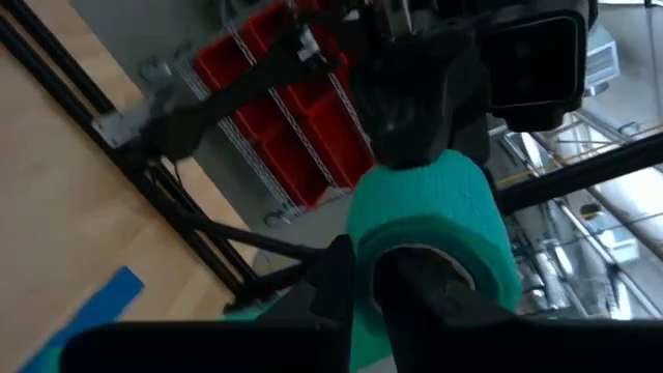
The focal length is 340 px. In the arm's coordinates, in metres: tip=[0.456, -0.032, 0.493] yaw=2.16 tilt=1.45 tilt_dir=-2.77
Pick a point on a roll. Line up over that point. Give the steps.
Roll: pixel (430, 223)
Spot straight below the gripper: (364, 247)
Gap right in the image ≈ -0.006 m (measured in the arm's xy plane; from this camera angle, the point appears right of the landing spot)
Gap up in the image ≈ -0.008 m (measured in the arm's xy plane; from this camera angle, the point appears above the landing spot)
Image right, in the arm's axes = (cos(yaw), sin(yaw)) = (cos(2.16), sin(2.16)) = (-0.556, 0.831)
Image up, in the arm's axes = (-sin(yaw), cos(yaw)) = (-0.831, -0.556)
Move = gap right × image right + gap up × image up = -0.006 × (-0.556, 0.831) + (-0.008) × (-0.831, -0.556) = (0.010, -0.001) m
New position = tip + move = (0.456, -0.032) + (0.010, -0.001) = (0.466, -0.033) m
Length of the move = √(0.010² + (-0.001)²) = 0.010 m
Lined up to begin with (within 0.02 m)? 0.010 < 0.02, so yes
